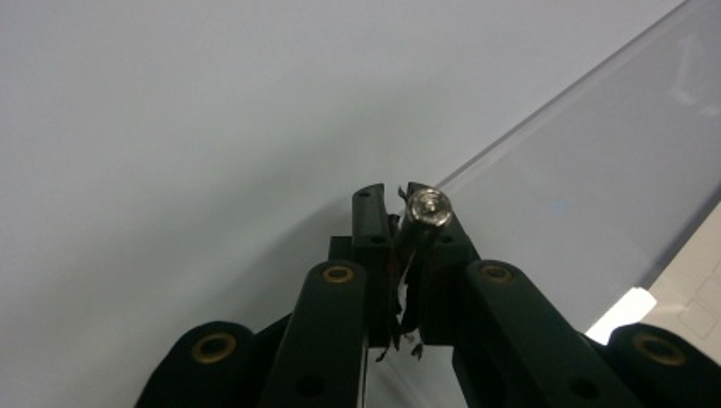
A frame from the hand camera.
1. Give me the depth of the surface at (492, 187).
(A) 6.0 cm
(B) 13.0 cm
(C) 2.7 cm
B
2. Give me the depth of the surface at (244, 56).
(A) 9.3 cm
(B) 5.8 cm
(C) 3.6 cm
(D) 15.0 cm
D
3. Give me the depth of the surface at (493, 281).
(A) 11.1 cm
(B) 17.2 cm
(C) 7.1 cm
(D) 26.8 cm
C
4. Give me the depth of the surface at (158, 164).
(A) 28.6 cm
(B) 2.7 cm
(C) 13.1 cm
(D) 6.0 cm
C
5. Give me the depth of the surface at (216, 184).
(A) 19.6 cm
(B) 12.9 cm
B
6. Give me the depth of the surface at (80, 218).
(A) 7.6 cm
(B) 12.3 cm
B
